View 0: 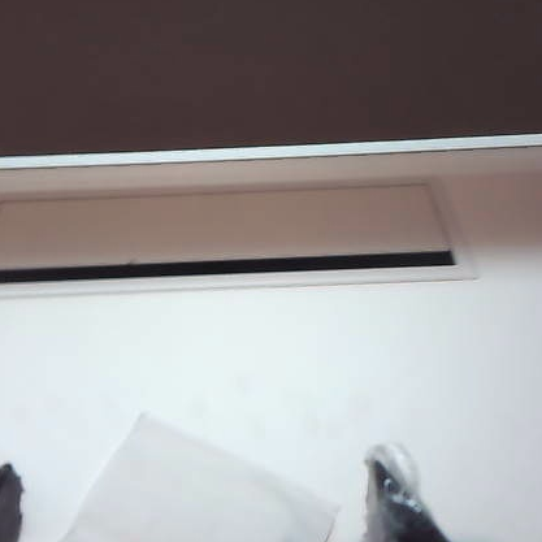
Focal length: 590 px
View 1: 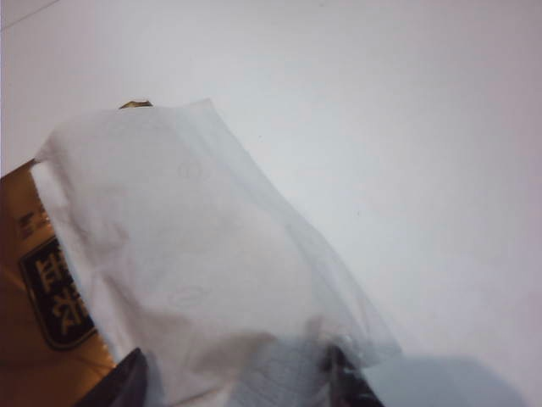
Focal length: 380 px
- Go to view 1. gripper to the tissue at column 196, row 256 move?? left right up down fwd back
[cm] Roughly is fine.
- Left by 2 cm, up by 1 cm, forward by 3 cm
